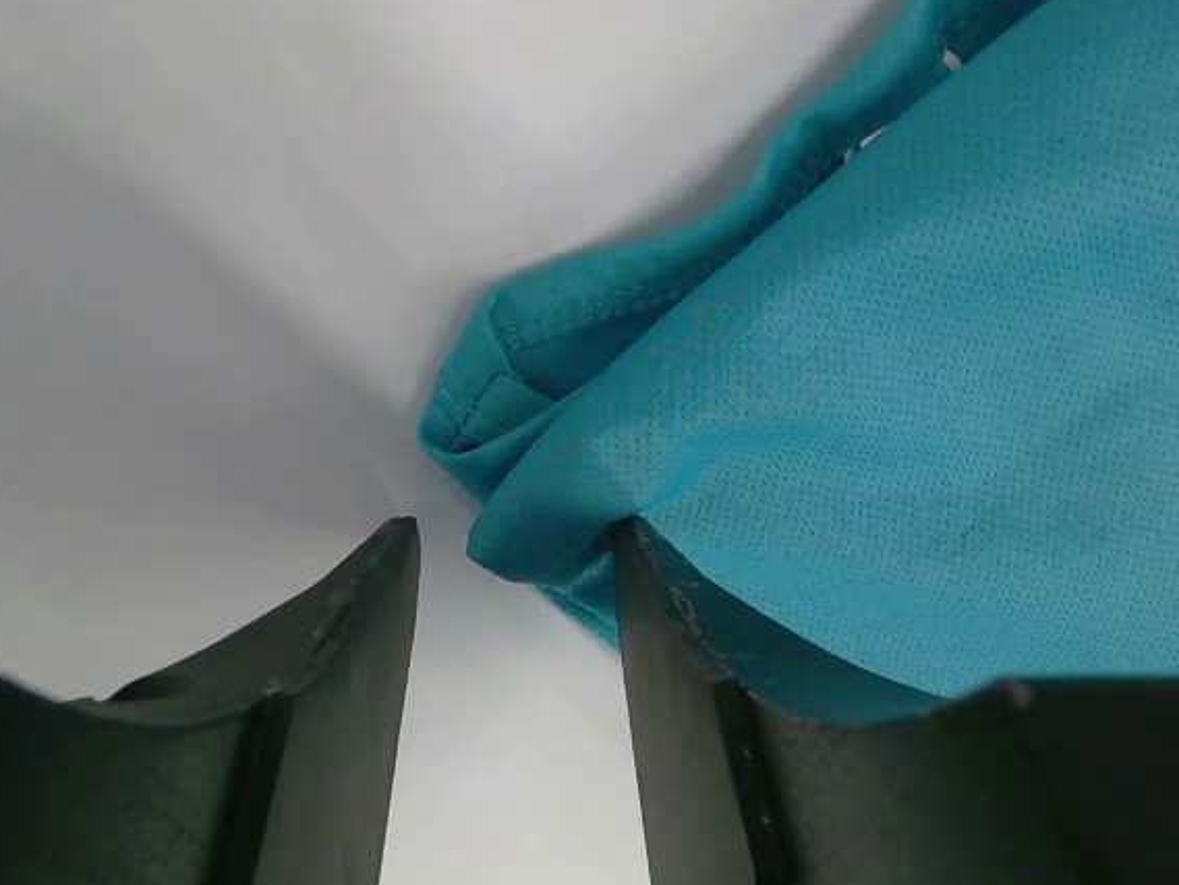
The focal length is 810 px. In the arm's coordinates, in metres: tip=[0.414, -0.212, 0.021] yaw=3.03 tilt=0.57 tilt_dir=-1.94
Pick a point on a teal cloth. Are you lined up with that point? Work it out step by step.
Teal cloth: pixel (881, 388)
Where the gripper would land: (513, 538)
Gap right in the picture ≈ 0.063 m
Gap up in the picture ≈ 0.028 m
Picture right, in the arm's axes = (cos(yaw), sin(yaw)) = (cos(3.03), sin(3.03)) = (-0.994, 0.111)
Picture up, in the arm's axes = (-sin(yaw), cos(yaw)) = (-0.111, -0.994)
Move = gap right × picture right + gap up × picture up = 0.063 × (-0.994, 0.111) + 0.028 × (-0.111, -0.994) = (-0.066, -0.021) m
Target = tip + move = (0.414, -0.212) + (-0.066, -0.021) = (0.348, -0.233) m
Distance to move = √((-0.066)² + (-0.021)²) = 0.069 m
Lined up (within 0.02 m)? 0.069 ≥ 0.02, so no
